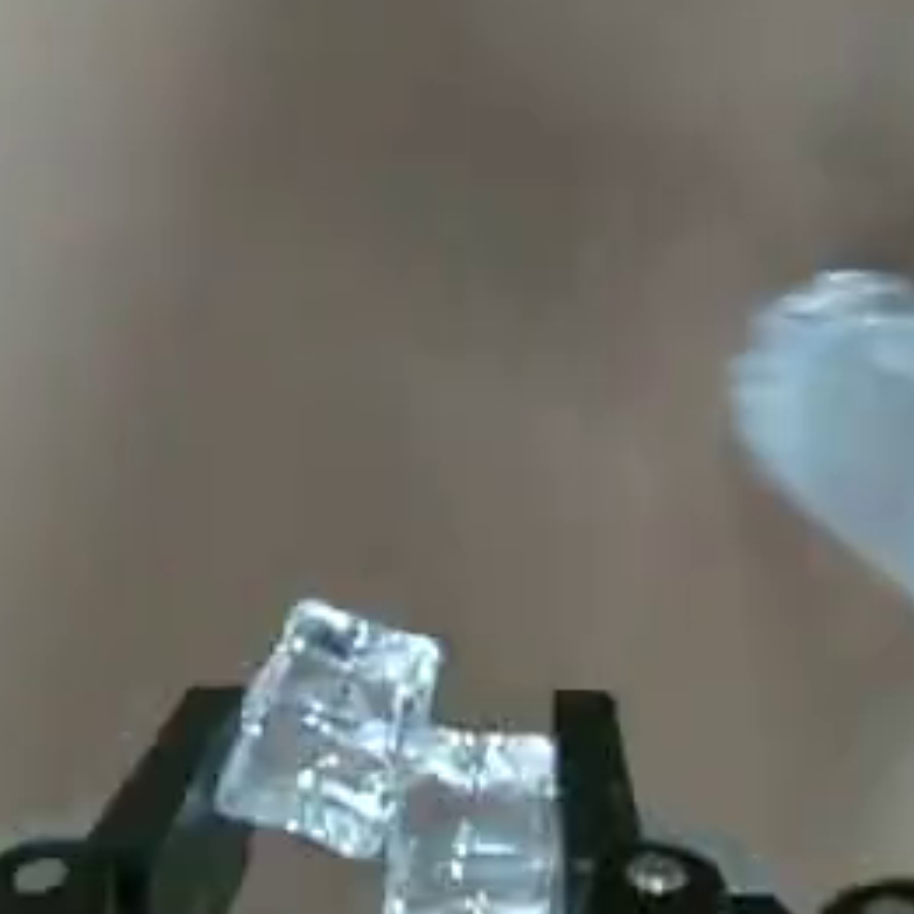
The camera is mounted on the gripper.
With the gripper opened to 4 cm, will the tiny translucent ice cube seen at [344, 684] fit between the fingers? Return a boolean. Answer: true
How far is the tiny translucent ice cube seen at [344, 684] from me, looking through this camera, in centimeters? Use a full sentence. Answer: The camera is separated from the tiny translucent ice cube seen at [344, 684] by 14.9 cm.
